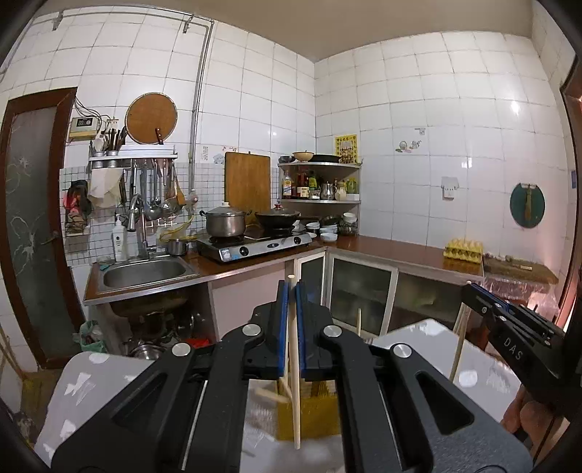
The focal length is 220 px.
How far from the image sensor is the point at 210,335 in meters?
1.111

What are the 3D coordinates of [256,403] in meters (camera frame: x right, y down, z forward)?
(-0.066, 0.325, 0.331)

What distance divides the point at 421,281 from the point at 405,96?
5.002 ft

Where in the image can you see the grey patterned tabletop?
(473, 367)

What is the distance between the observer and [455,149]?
1307 mm

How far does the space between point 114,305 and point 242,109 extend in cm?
162.9

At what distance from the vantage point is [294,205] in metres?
2.125

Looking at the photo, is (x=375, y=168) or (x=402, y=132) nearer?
(x=402, y=132)

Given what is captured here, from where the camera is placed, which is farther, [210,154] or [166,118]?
[210,154]

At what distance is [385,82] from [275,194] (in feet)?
4.895

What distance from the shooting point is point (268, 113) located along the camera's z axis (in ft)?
5.887

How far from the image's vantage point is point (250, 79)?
1.600 metres

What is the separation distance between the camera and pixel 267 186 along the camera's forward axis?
1859 millimetres

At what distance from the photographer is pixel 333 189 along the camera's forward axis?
1.920m

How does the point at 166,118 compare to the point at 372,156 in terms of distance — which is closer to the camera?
the point at 166,118

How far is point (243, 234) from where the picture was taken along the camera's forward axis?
57.73 inches

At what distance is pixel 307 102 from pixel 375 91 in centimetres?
74.8

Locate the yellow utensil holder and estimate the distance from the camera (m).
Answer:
[317,412], 0.240 m

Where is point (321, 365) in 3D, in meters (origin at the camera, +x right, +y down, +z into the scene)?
(0.010, 0.044, 0.065)
